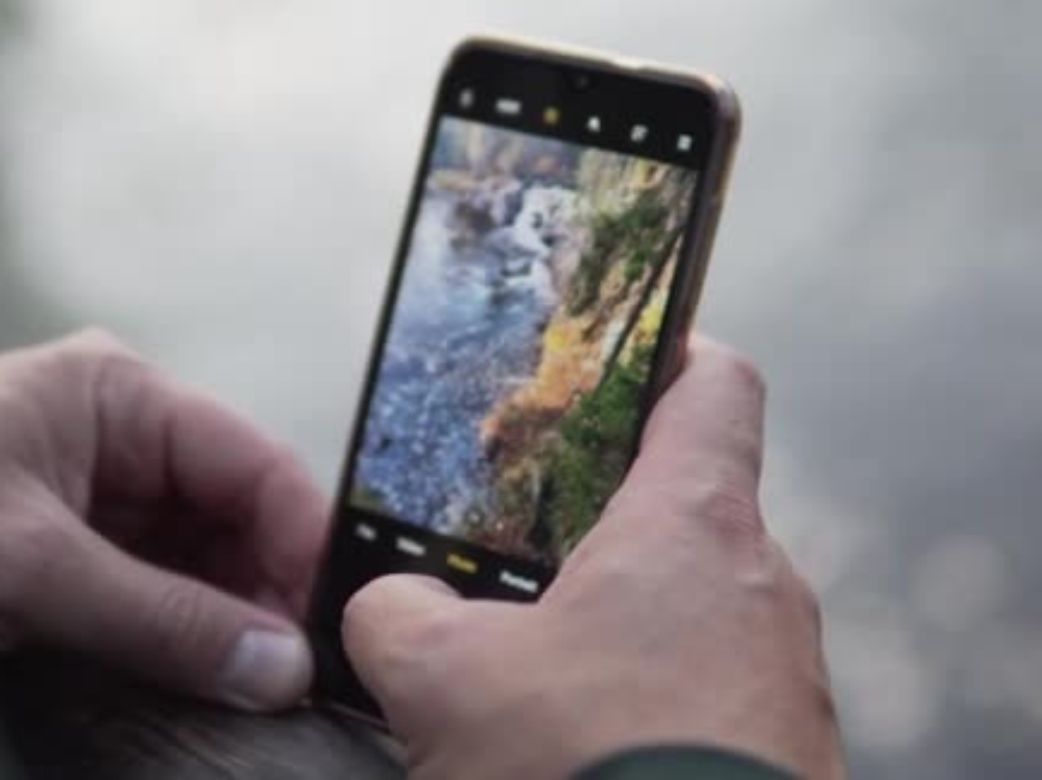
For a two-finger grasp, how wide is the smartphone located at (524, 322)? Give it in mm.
63 millimetres.
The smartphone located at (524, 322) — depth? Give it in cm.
62.4 centimetres.
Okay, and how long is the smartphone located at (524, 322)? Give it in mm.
150 millimetres.
